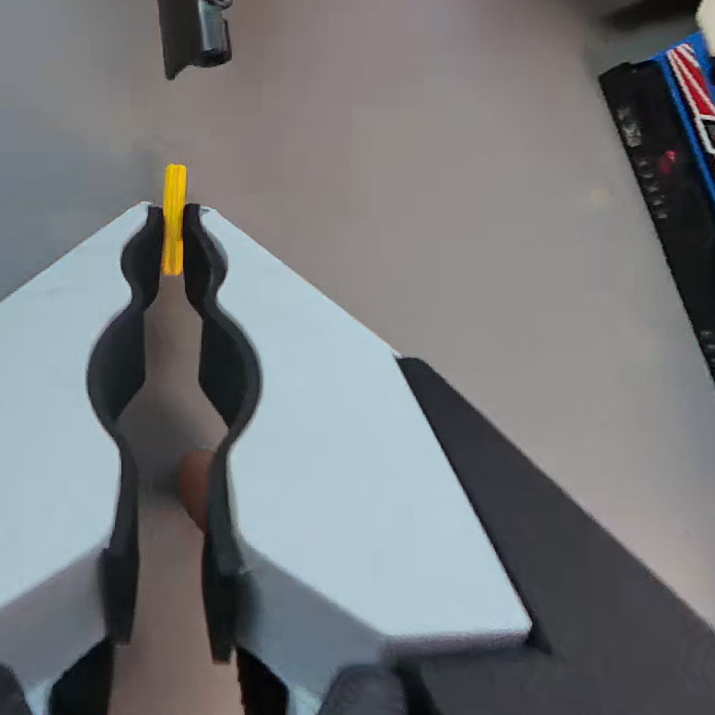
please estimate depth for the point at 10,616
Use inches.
Approximately 2.4 in.

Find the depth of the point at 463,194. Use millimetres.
About 182 mm.

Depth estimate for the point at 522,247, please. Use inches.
Depth: 7.4 in.

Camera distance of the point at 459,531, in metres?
That's 0.079 m.

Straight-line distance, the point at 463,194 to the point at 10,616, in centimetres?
They're about 14.5 cm apart.

